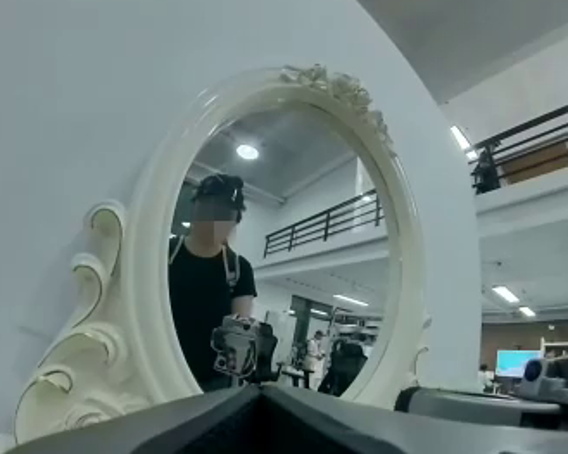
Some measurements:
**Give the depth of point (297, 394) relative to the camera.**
Roughly 3.7 inches from the viewpoint.

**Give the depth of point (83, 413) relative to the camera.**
Roughly 6.8 inches from the viewpoint.

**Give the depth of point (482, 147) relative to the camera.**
Roughly 109.1 inches from the viewpoint.

